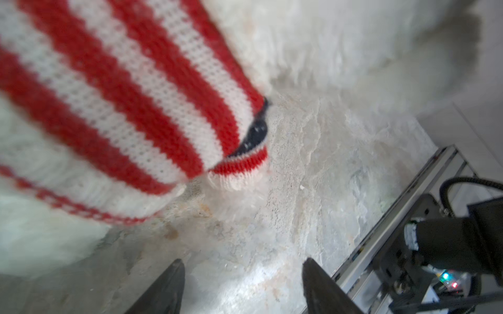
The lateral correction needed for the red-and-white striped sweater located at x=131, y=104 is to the left.
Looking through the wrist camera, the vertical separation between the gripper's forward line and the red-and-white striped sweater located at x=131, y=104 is 80mm up.
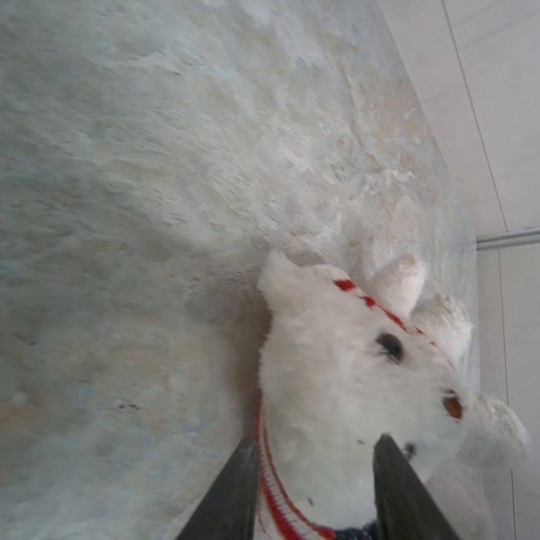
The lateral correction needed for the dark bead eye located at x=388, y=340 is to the right.
